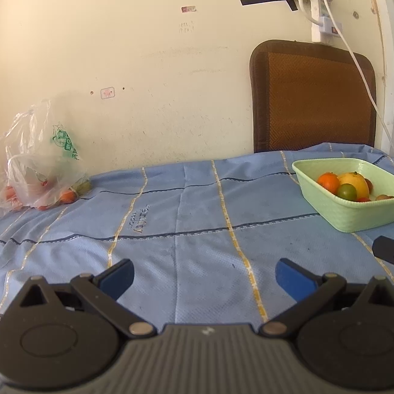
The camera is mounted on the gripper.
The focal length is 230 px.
<question>What is the depth separation between the surface at (284, 307) and the blue striped cloth at (190, 218), the farther of the two?</question>
<answer>154 mm.</answer>
<question>What's the depth to the surface at (377, 129)?</question>
<answer>484 mm.</answer>
<question>How far does the pale green basket at (362, 212) lie from the point of view of this shot?</question>
<answer>215 mm.</answer>
